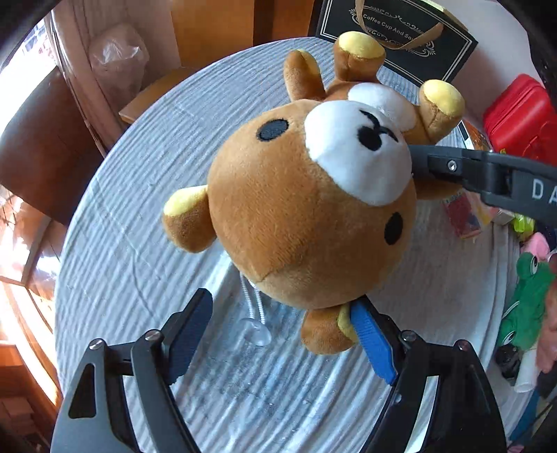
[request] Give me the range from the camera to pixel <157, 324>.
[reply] Estimated at 12.1 centimetres.
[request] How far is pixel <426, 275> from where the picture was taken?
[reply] I'd estimate 15.2 centimetres.
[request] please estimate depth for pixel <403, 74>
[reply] 23.8 centimetres from the camera.
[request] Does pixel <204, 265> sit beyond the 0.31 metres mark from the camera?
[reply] no
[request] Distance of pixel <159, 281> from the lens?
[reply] Pixel <159, 281> sits about 13.1 centimetres away.
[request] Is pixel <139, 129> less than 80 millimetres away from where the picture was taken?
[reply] no
